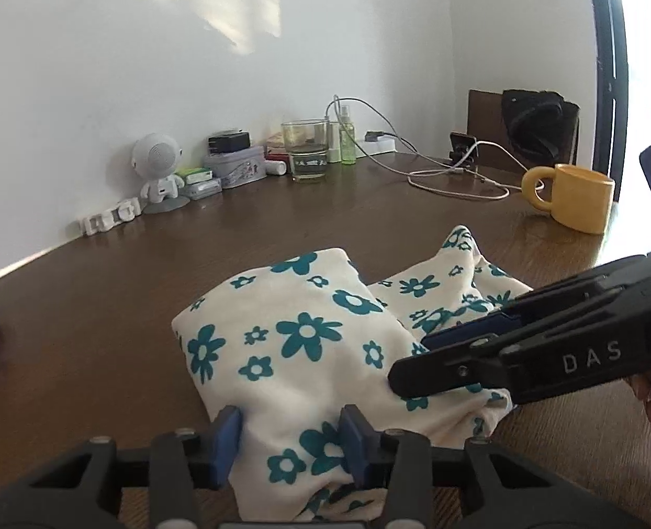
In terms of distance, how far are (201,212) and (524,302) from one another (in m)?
0.494

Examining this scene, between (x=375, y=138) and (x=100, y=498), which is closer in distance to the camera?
(x=100, y=498)

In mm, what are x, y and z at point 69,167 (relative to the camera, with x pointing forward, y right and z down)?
(518, -403, -174)

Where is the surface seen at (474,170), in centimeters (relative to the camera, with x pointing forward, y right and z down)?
(72.8, 29.9, -19.4)

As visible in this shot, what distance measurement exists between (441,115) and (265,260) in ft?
4.048

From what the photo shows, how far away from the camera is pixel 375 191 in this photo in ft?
1.994

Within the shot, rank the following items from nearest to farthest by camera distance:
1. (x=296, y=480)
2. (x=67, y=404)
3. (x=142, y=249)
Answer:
(x=296, y=480)
(x=67, y=404)
(x=142, y=249)

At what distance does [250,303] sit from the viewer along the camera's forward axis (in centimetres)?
19.8

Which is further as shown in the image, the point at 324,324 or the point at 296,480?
the point at 324,324

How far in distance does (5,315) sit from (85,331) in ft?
0.516

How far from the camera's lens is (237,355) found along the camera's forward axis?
171 mm

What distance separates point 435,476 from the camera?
8.8 centimetres

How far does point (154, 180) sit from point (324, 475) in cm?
59.3

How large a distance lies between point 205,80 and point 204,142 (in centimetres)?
12.6

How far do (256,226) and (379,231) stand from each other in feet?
0.514

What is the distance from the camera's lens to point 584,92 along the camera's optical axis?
1094 mm

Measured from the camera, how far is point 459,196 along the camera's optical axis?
57.9 cm

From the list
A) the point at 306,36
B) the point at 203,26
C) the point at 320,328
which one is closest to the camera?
the point at 320,328

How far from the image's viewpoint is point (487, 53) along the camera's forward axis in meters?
1.262

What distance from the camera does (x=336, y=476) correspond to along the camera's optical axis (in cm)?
13.3

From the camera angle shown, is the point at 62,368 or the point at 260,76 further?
the point at 260,76

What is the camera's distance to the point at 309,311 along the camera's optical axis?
0.630 ft

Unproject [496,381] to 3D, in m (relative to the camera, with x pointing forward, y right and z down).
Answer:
(0.131, 0.065, 0.041)
